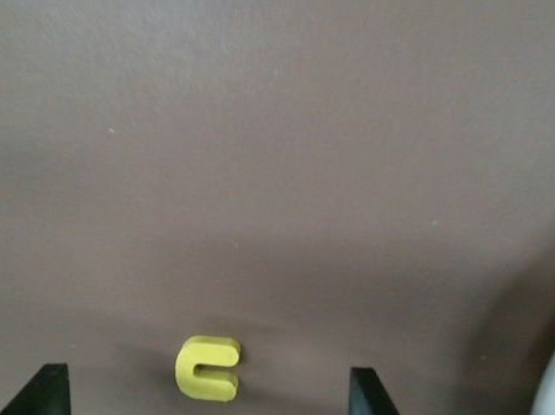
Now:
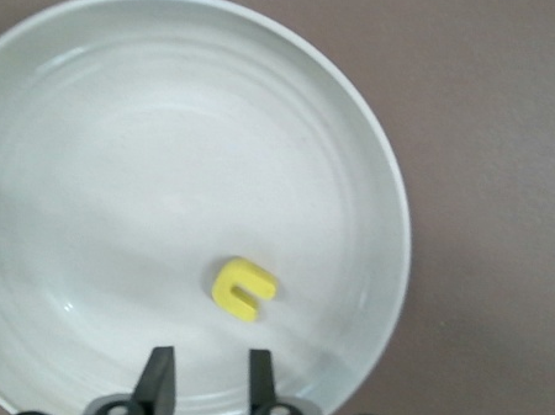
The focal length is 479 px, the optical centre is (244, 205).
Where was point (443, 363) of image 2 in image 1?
out of view
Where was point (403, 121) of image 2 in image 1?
out of view
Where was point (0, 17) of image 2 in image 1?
[525, 243]
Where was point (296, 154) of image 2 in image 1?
out of view
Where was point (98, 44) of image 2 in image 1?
out of view
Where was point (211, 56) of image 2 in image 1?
out of view
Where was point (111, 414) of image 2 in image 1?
on the gripper
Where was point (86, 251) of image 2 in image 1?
out of view
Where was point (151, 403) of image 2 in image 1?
on the gripper
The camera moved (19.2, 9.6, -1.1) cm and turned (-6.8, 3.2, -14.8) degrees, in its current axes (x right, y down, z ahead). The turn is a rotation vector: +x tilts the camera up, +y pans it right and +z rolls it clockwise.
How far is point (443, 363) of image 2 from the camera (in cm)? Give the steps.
Match in image 1: out of view, so can't triangulate
Depth ≈ 21.8 cm
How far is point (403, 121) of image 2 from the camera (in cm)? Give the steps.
Match in image 1: out of view, so can't triangulate
Depth ≈ 19.7 cm
